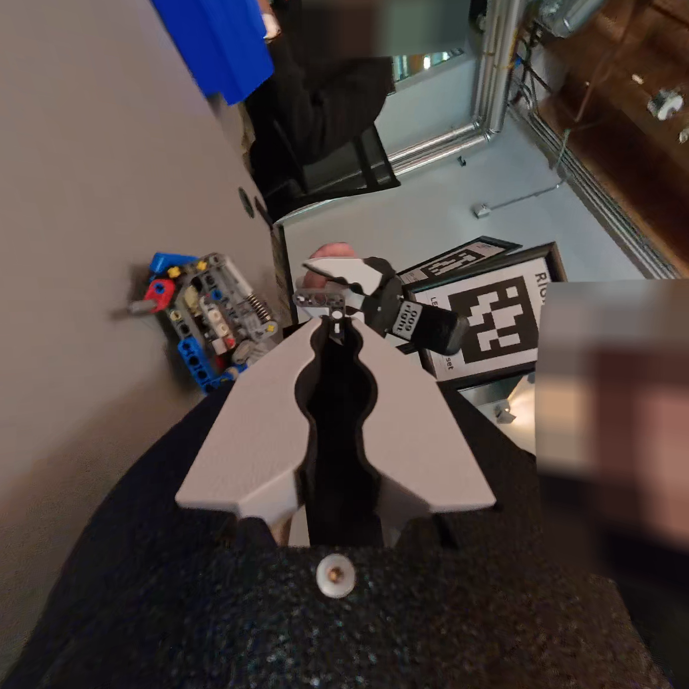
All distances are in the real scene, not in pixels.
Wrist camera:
Prompt: Quick check: how far is pixel (214, 211) from pixel (230, 371)? Write numbers in words.
Response: Eighteen centimetres.

Prompt: Which has the larger depth value, pixel (230, 371) or pixel (433, 427)?
Response: Pixel (230, 371).

Prompt: Along the viewing direction, how far away is pixel (563, 174)? Write numbers in words.
Response: Three hundred thirteen centimetres.

Prompt: Measured from the camera, is pixel (451, 353) farther than pixel (274, 507)? Answer yes or no.
Response: Yes.

Prompt: I need the actual distance from pixel (274, 507) to pixel (451, 353), not the on-screen one. Write numbers in words.
Response: Twenty-nine centimetres.

Prompt: what depth is pixel (6, 494) at
Write numbers in words.
Response: Nine centimetres.

Prompt: Along the viewing direction, how far away is pixel (214, 211)? Write numbers in words.
Response: Twenty-eight centimetres.

